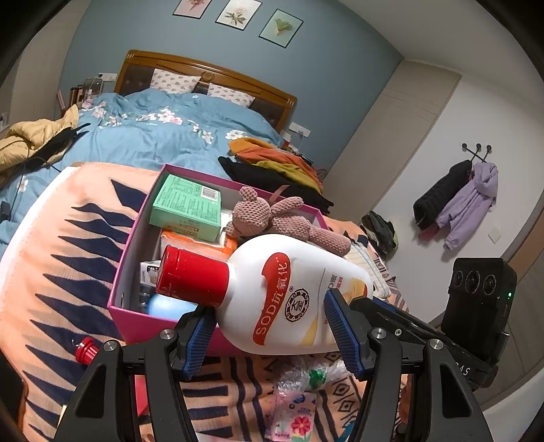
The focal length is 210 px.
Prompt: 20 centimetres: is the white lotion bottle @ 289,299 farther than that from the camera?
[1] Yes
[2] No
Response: [2]

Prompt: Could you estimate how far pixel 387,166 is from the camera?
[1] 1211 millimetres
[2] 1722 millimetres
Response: [2]

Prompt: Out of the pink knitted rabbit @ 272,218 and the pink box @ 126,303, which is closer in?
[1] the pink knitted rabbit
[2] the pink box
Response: [2]

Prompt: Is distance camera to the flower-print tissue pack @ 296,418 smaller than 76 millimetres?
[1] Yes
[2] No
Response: [2]

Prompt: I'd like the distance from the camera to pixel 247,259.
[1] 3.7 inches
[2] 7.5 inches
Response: [1]

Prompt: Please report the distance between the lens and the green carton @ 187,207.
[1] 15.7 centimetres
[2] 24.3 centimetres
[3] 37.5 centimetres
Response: [2]

